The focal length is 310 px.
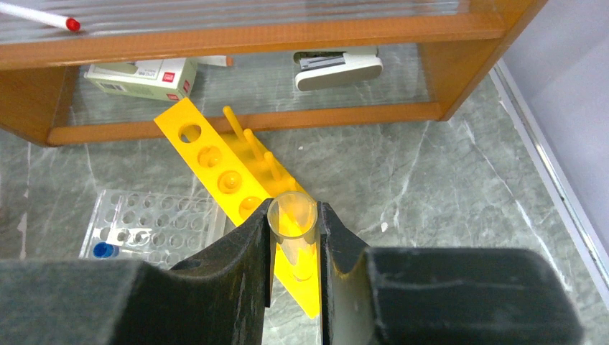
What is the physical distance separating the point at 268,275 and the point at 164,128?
0.216 meters

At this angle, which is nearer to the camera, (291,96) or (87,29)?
(87,29)

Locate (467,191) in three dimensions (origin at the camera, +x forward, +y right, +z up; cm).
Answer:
(35.7, 18.1, -2.4)

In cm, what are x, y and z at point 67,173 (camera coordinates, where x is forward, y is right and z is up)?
(37.7, -29.7, -0.3)

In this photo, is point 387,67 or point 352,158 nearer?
point 352,158

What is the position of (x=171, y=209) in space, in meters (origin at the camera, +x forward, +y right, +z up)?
(0.358, -0.160, -0.044)

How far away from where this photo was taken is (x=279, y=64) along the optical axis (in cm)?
41.5

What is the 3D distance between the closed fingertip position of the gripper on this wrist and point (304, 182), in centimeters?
21.7

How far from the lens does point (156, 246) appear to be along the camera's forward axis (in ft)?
1.131

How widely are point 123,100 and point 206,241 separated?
220 mm

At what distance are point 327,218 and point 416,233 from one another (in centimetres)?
25.5

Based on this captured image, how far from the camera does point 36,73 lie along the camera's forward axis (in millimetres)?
356

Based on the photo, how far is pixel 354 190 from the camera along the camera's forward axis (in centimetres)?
36.1

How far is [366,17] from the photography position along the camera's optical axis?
9.74 inches

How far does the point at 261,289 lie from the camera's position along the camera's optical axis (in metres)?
0.106

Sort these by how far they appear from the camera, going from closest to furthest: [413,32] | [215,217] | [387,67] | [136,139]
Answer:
[413,32] → [215,217] → [136,139] → [387,67]

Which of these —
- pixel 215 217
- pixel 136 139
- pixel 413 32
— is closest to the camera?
pixel 413 32

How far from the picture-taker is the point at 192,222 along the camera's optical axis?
352 mm

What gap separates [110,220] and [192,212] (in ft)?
0.305

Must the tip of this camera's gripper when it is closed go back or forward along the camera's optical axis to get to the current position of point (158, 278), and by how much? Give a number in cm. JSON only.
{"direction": "back", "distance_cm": 11.1}

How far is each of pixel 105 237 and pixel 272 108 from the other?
243 mm

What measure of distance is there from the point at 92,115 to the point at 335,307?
449 millimetres

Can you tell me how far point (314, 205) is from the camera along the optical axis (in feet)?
0.438

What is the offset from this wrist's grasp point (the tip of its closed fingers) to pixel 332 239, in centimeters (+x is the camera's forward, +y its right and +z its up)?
(-5.3, 1.3, -0.3)

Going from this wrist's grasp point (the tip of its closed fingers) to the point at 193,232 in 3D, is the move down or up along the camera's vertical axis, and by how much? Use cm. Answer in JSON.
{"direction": "down", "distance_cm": 5.0}

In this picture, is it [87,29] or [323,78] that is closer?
[87,29]

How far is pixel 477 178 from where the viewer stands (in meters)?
0.362
